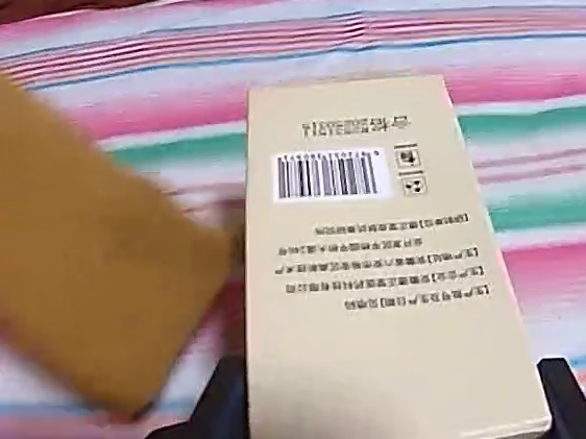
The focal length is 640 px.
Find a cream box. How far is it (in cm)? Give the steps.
Pixel: (383, 288)
Edges: (246, 310), (514, 292)
Apparent size = √((514 − 246)² + (310 − 292)²) = 269 px
Physical size ≈ 5.0 cm
Depth = focal length × physical size / apparent size = 640 × 5.0 / 269 = 11.9 cm
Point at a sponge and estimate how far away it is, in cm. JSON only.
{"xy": [49, 240], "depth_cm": 11.3}
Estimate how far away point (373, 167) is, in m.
0.14
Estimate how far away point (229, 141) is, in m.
0.22
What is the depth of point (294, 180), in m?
0.14
